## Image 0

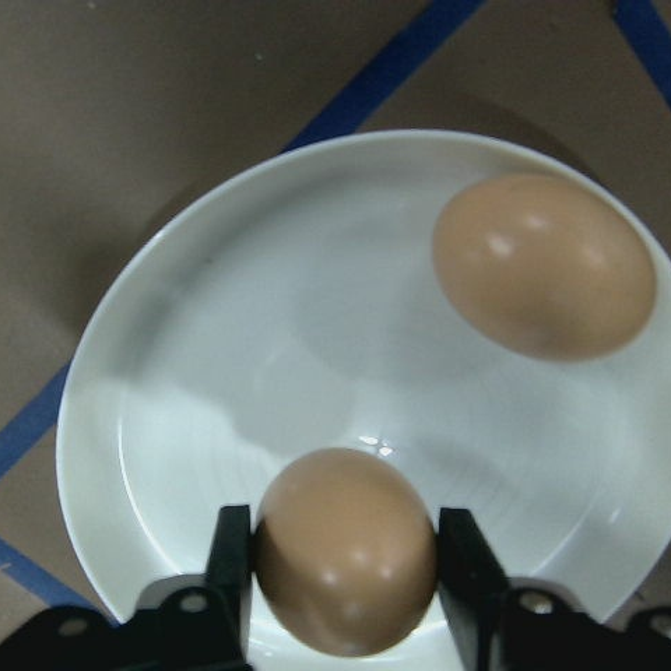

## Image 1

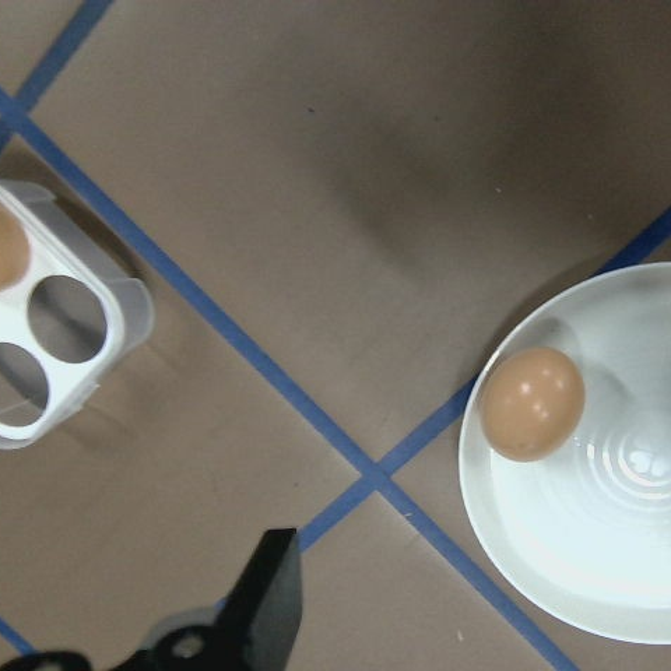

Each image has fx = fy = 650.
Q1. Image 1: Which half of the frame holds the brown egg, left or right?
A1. right

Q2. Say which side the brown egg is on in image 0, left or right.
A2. right

